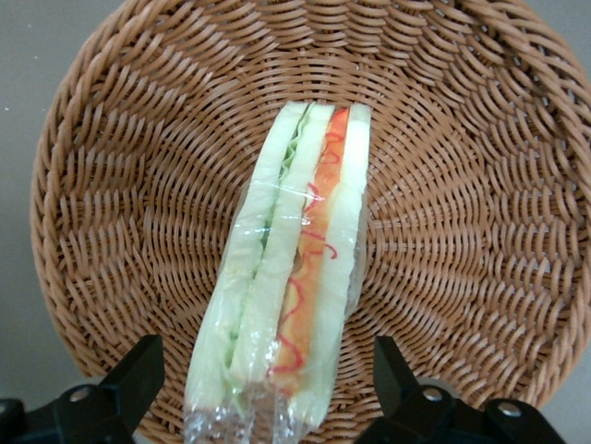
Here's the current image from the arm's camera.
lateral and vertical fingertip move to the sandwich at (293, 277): 10 mm to the right, 38 mm up.
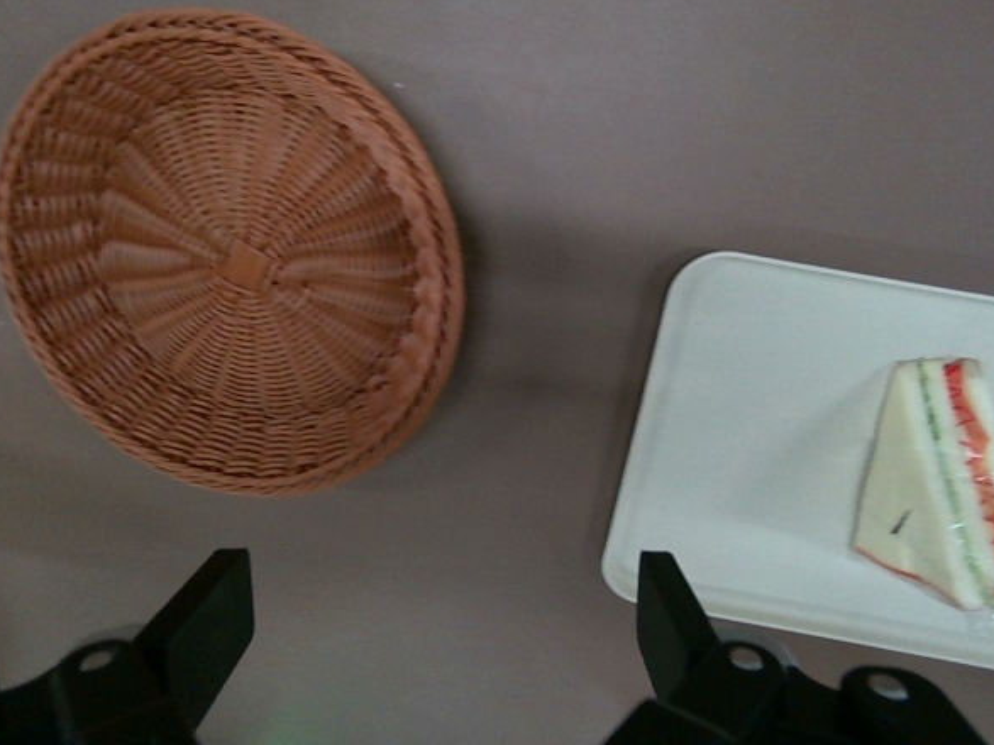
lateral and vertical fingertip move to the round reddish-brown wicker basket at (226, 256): 165 mm to the left, 67 mm up.
